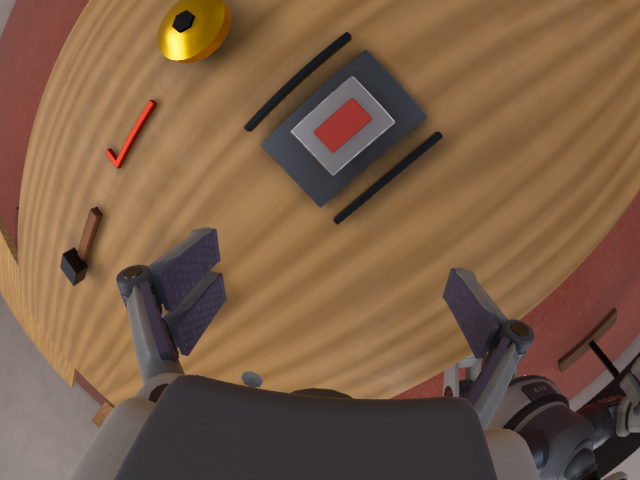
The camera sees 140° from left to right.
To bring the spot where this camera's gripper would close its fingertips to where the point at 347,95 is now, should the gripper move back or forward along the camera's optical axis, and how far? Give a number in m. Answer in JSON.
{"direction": "forward", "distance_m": 0.081}

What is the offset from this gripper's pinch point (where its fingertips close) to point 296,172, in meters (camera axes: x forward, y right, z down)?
(0.151, -0.033, -0.093)

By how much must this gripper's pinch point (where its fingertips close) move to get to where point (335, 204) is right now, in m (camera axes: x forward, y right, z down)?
(0.170, 0.011, -0.059)

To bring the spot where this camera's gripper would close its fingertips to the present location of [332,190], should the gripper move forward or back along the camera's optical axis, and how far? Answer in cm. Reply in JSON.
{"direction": "forward", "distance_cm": 15.5}

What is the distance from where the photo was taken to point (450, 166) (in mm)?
269

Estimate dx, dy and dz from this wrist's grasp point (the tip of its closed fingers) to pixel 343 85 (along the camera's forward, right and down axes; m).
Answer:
(0.078, 0.014, -0.159)

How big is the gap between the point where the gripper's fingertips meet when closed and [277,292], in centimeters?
23.8

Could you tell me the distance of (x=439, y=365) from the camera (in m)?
0.382

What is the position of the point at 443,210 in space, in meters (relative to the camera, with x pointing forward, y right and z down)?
(0.289, 0.148, -0.035)

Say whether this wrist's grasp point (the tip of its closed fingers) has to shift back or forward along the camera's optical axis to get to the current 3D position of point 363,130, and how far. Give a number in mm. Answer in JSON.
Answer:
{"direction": "forward", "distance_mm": 92}

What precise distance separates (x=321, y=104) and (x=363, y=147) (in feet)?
0.183

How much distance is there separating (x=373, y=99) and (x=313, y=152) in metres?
0.075

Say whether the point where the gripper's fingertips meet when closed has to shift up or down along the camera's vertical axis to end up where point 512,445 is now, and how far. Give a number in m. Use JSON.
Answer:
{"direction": "down", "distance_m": 0.017}

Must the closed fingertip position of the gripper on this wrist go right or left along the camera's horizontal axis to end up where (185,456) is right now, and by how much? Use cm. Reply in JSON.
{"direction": "left", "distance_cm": 1.7}

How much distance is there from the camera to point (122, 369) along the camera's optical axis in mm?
521

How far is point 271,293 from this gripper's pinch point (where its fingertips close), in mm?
243

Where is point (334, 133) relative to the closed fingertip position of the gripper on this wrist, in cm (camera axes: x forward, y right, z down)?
(9.4, 0.6, -11.5)

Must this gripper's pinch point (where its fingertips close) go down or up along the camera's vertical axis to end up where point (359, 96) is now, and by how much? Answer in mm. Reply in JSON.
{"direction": "up", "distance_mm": 149}

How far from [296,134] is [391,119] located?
0.293 feet

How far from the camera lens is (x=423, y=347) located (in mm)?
369
